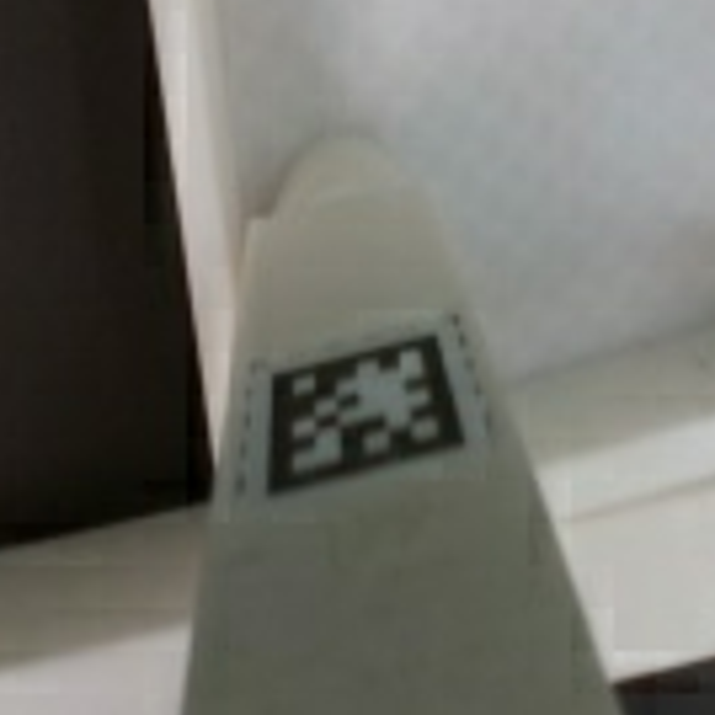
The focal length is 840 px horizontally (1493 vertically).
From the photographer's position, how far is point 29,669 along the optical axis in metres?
0.15

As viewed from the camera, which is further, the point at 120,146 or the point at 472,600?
the point at 120,146

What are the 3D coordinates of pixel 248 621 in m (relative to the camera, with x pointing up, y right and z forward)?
(-0.012, -0.009, 0.071)

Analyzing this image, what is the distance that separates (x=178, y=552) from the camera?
16.9cm

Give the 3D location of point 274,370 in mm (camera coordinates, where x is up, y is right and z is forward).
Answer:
(-1, -10, 104)

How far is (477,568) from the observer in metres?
0.07

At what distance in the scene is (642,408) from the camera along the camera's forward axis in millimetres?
159

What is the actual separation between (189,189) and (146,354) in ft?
0.14

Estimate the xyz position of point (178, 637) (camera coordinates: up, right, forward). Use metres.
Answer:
(-0.029, -0.032, 0.154)

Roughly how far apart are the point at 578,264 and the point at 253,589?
0.376ft

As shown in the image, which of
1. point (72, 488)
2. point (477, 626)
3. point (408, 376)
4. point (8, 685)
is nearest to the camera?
point (477, 626)

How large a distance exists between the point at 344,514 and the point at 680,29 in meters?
0.12

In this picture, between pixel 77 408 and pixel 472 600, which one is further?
pixel 77 408

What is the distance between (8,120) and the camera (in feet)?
0.54

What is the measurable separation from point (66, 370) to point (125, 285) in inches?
0.62

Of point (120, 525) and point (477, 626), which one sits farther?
point (120, 525)

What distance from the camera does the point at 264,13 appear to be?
0.524 ft

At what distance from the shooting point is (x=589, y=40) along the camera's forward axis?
0.16 meters

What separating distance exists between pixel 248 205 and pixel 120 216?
2.5 centimetres

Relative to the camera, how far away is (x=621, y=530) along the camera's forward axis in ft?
0.51

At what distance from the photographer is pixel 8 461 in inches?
6.90

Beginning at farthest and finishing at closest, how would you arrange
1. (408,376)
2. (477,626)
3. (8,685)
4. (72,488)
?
(72,488) > (8,685) > (408,376) > (477,626)

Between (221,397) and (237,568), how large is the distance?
0.231ft
